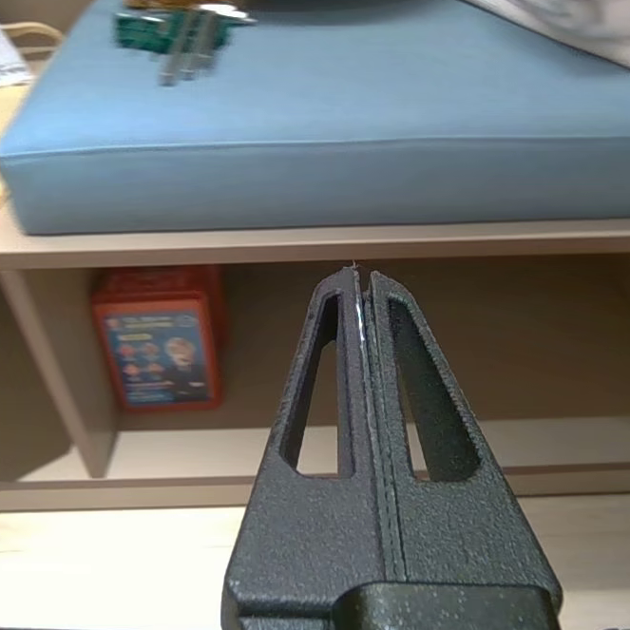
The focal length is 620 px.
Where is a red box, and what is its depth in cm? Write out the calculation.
Position in the image: (159, 341)
Opposite edges: (100, 341), (214, 337)
Apparent size = √((214 − 100)² + (341 − 337)²) = 114 px
Actual size ≈ 14.1 cm
Depth = focal length × actual size ÷ apparent size = 620 × 14.1 ÷ 114 = 76.7 cm
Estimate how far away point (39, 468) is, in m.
0.784
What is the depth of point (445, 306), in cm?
99.3
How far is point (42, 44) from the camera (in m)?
0.856
